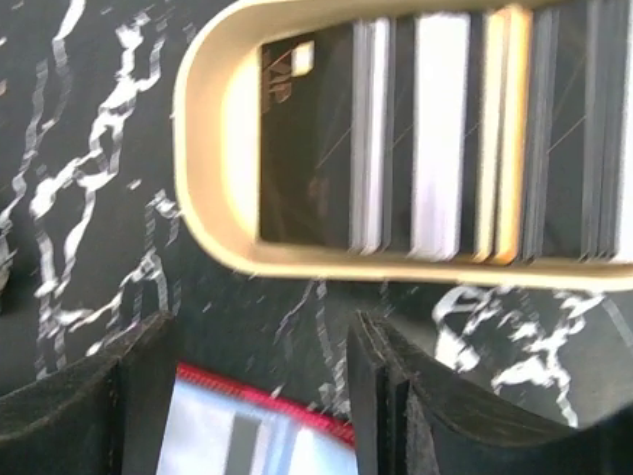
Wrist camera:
The 3D distance between the surface at column 483, row 319 and the surface at column 5, row 310 comes to 10.0 inches.
The surface at column 532, row 244 has a depth from the camera of 7.8 inches.
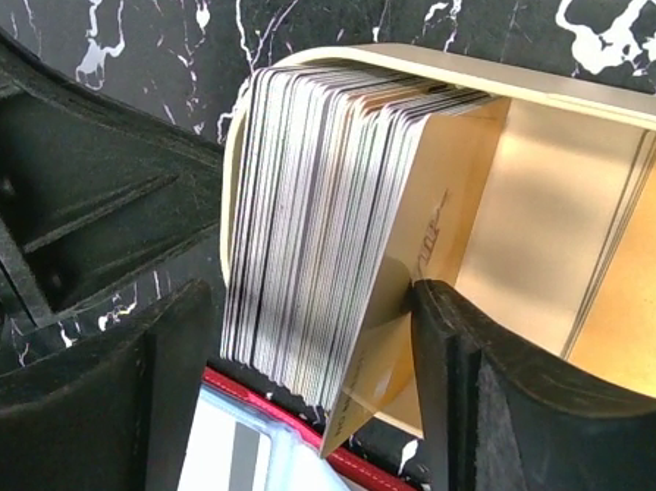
The 3D distance between the surface at column 56, row 214 and the surface at column 530, row 24 comes to 5.5 inches.
The surface at column 411, row 8 has a depth from the camera of 6.6 inches.
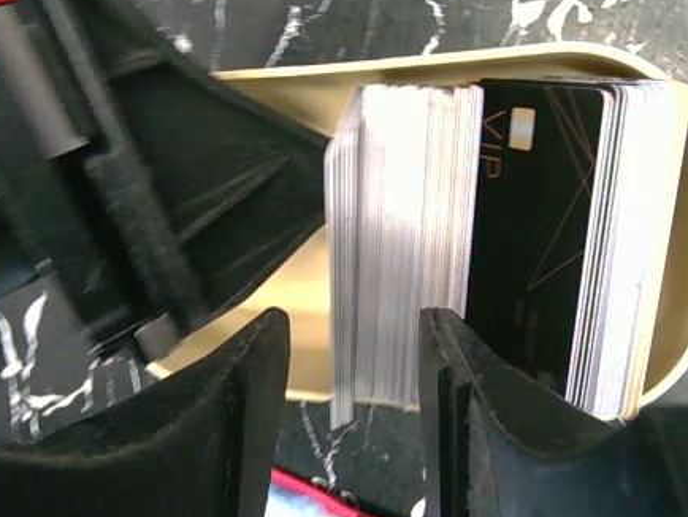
The 3D distance between the surface at column 295, row 357 and the surface at column 45, row 257 comes to 4.2 inches.
The surface at column 72, row 195 has a depth from the camera of 5.0 inches.
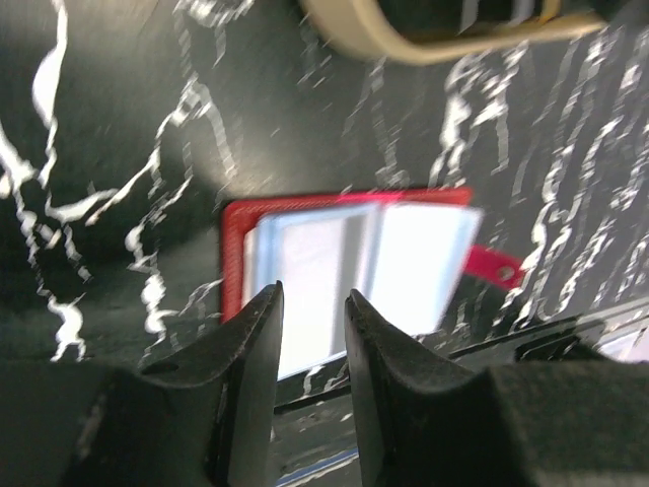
The 3D distance between the surface at column 551, row 236 and the surface at column 470, row 265 comes to 4.9 inches.
The surface at column 403, row 273 has a depth from the camera of 9.5 inches.
